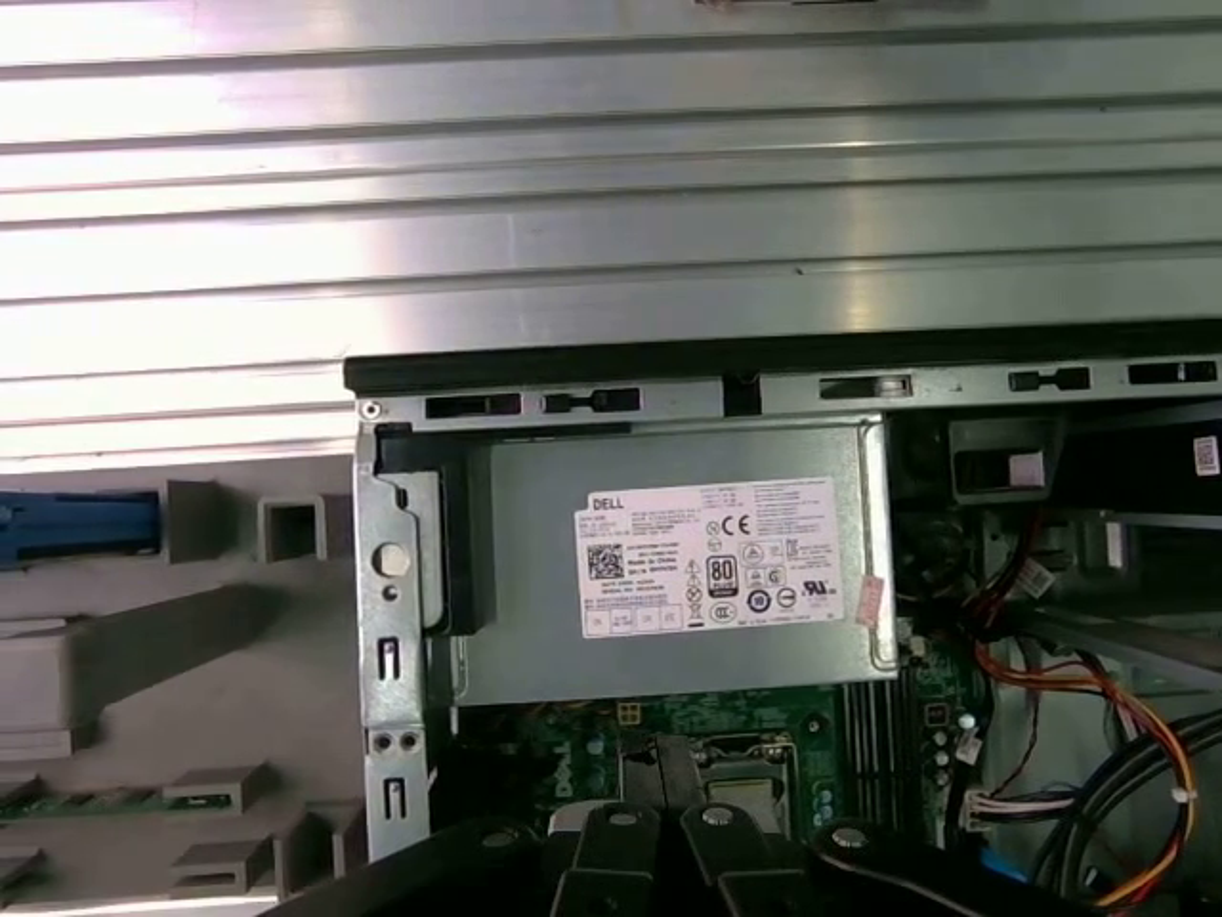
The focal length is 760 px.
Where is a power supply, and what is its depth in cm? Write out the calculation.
Position in the image: (669, 564)
Opposite edges: (489, 571), (889, 546)
Size in pixels = √((889 - 489)² + (571 - 546)²) = 401 px
Physical size ≈ 11.8 cm
Depth = focal length × physical size / size in pixels = 760 × 11.8 / 401 = 22.4 cm
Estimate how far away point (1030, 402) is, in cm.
21.7
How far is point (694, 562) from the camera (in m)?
0.222
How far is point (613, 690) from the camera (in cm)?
22.0
